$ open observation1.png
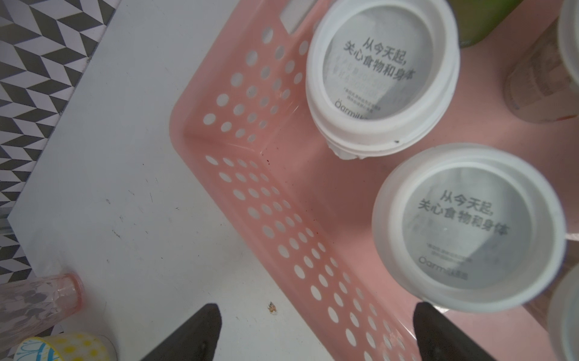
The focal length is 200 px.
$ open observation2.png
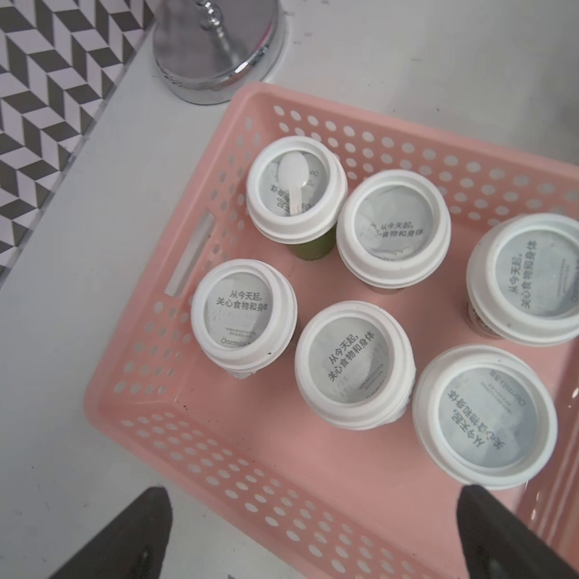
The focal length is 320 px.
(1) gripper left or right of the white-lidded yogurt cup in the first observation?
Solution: left
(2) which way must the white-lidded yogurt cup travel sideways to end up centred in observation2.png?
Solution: left
